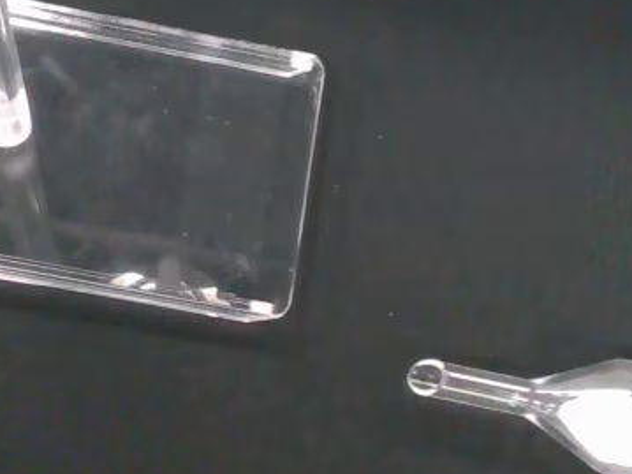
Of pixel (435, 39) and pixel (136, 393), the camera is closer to pixel (136, 393).
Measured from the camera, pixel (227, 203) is 351 mm away.
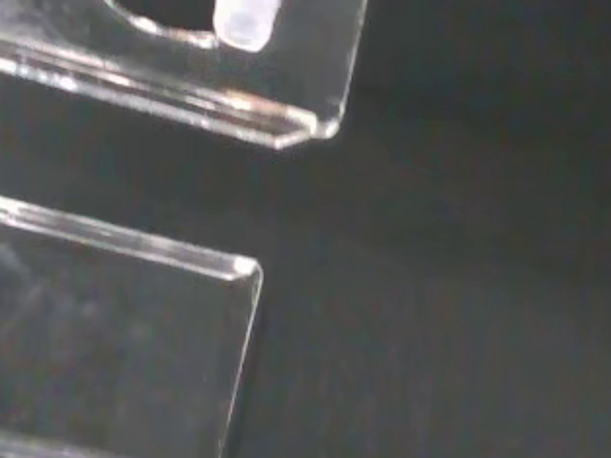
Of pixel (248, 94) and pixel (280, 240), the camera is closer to pixel (248, 94).
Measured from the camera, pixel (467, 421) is 448 mm away.
